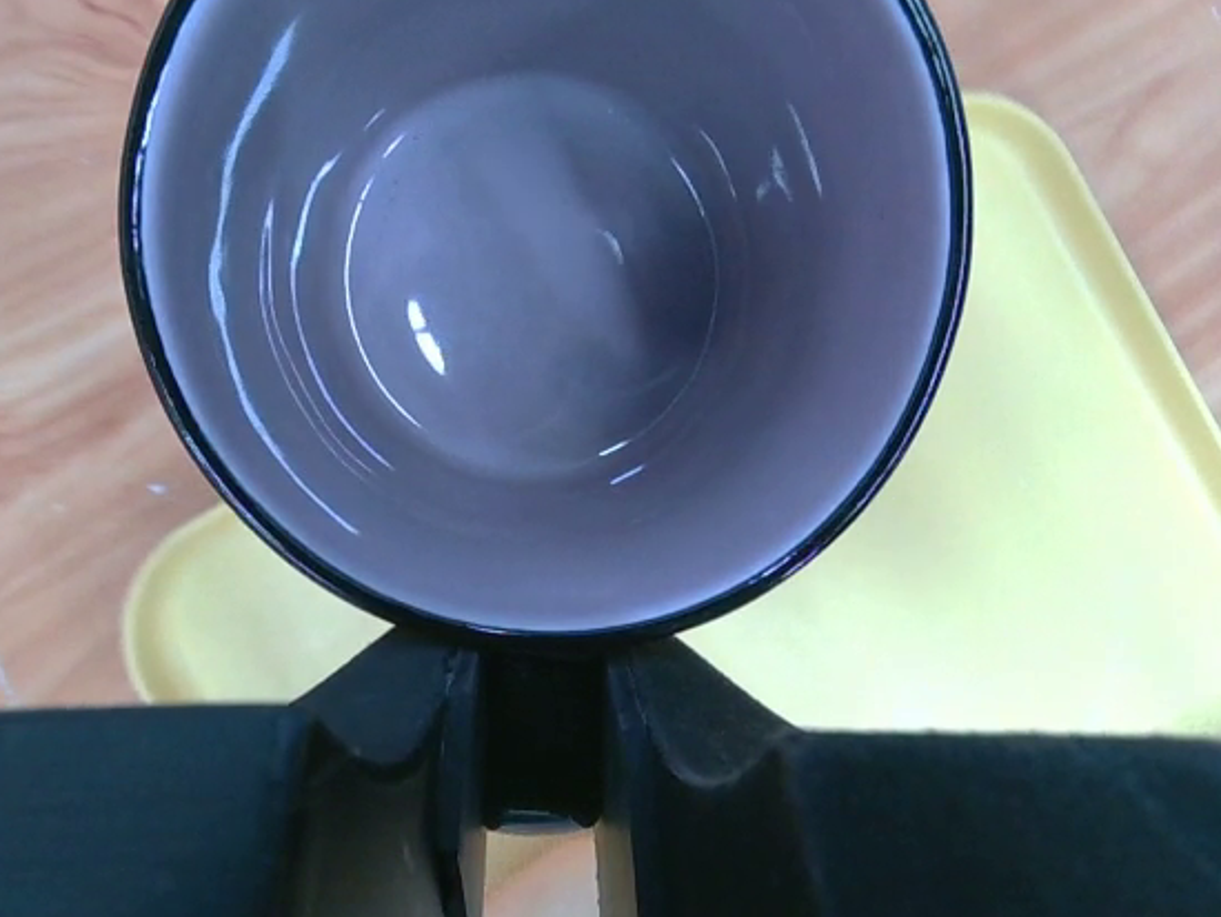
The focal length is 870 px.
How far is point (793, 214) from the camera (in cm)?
11.2
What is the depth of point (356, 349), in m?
0.123
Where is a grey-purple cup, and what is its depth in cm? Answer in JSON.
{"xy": [549, 247], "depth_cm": 12.8}
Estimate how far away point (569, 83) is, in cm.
12.0
